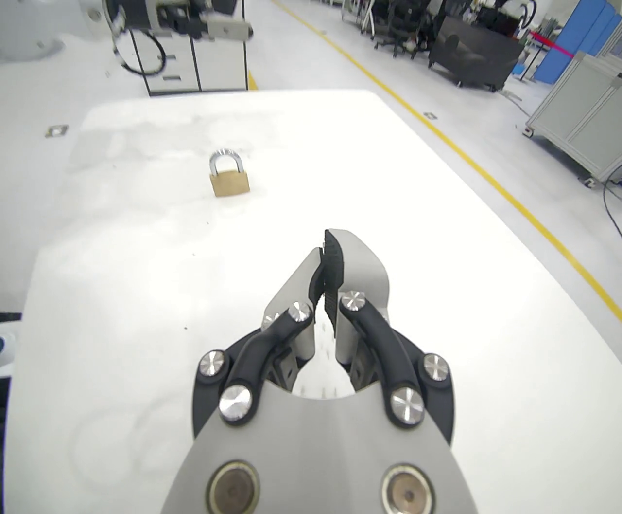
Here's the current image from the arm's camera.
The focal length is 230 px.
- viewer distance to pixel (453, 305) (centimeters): 25
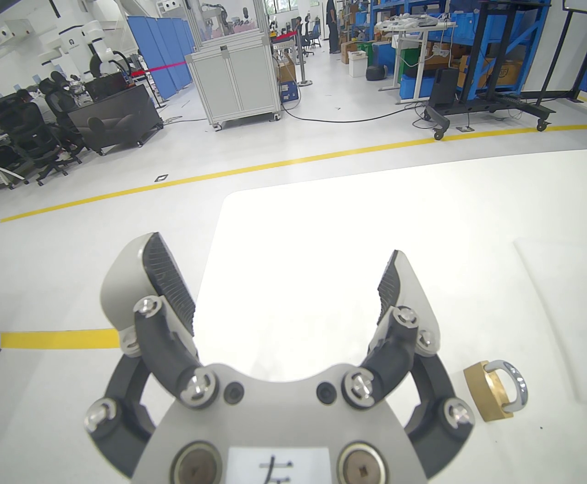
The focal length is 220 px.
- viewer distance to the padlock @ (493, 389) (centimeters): 16
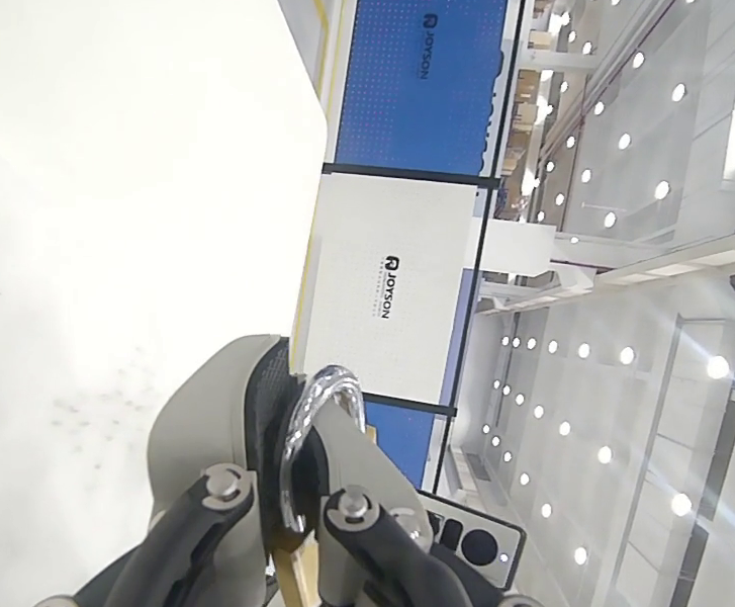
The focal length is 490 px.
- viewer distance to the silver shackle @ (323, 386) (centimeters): 12
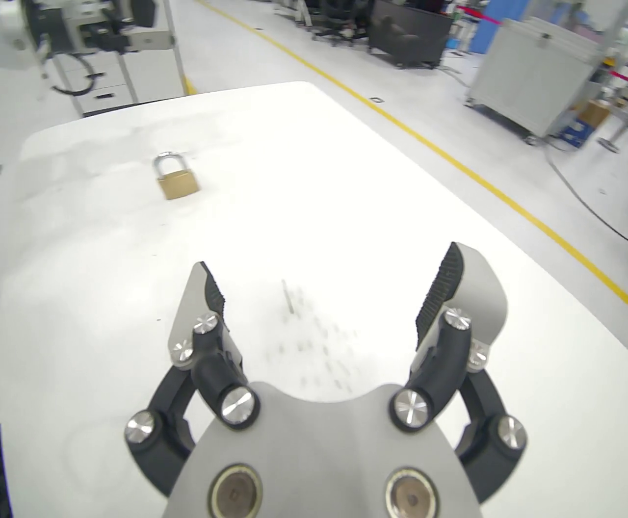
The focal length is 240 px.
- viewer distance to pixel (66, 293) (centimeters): 22
